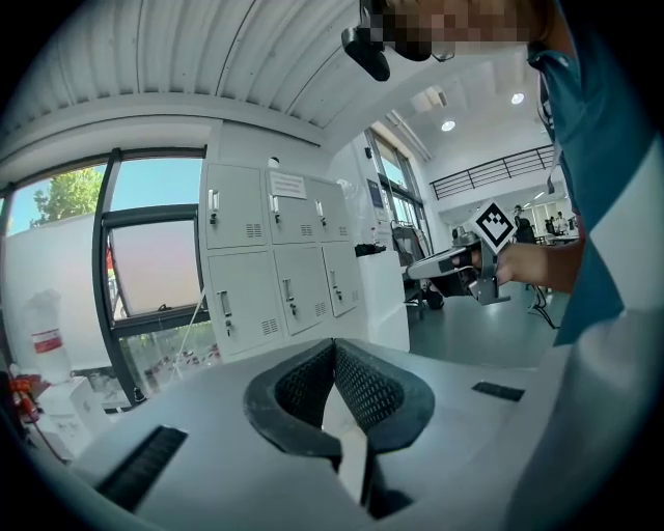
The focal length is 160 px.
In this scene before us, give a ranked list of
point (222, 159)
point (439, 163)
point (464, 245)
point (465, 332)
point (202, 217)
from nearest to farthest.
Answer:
point (464, 245) → point (202, 217) → point (222, 159) → point (465, 332) → point (439, 163)

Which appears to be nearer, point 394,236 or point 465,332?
point 465,332

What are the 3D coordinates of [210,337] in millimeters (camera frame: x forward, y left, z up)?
(1104, 1074, -653)

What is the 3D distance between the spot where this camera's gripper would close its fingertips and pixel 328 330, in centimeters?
85.9

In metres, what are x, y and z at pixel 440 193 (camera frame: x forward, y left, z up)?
(5.178, -4.288, 2.792)

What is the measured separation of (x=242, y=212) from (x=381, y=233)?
6.423 ft

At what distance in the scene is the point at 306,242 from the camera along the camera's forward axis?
34.69 inches

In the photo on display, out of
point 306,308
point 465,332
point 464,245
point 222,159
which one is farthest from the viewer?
point 465,332

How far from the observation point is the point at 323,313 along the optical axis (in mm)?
887

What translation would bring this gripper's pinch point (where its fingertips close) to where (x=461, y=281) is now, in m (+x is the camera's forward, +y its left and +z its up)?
(0.121, -0.220, 0.022)

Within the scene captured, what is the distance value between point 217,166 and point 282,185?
36.2 centimetres

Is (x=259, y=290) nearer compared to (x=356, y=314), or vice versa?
(x=259, y=290)

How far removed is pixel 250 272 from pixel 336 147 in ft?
6.437

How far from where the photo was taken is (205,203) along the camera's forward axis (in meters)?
0.562

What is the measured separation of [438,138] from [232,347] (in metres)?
7.986

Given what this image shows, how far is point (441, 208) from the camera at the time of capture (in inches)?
205.13

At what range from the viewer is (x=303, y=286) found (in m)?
0.830

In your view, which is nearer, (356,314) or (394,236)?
(356,314)

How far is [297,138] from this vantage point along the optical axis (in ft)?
4.982

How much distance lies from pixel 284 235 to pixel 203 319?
1005 mm

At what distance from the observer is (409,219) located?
386.4 cm

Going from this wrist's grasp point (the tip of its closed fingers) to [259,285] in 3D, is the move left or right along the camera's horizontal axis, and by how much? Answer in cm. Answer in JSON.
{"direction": "left", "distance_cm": 34.2}

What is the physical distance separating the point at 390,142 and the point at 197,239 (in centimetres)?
570.8

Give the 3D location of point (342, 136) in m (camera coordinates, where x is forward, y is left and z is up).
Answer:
(1.603, -0.134, 1.560)

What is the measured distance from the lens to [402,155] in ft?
15.323

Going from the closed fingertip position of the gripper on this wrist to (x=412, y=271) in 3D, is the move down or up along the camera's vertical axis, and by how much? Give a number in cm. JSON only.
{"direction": "up", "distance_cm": 4.1}

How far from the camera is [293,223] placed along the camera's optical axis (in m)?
0.839
